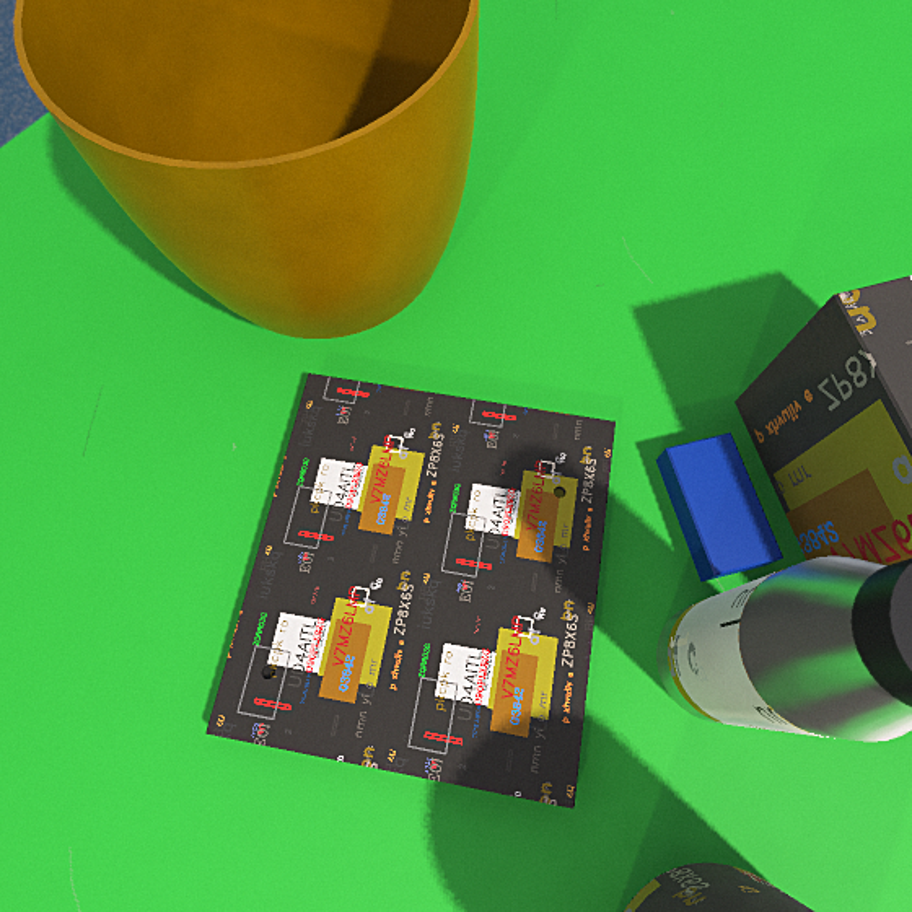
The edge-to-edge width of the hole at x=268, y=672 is 0.5 centimeters.
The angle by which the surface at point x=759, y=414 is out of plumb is 0°.
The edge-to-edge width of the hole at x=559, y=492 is 0.5 centimeters.
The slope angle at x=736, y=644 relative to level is 89°.
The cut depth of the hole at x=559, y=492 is 0.4 centimeters.
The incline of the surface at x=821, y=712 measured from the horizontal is 72°.
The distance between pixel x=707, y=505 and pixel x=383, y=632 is 13.1 centimeters.
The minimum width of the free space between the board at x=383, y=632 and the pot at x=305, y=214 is 1.8 centimeters.
